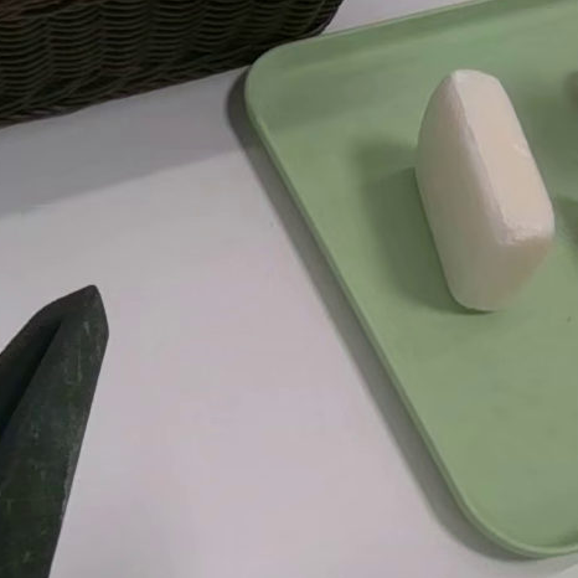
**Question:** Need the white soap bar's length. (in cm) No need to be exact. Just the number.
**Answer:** 9

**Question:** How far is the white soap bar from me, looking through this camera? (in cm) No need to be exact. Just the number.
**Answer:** 30

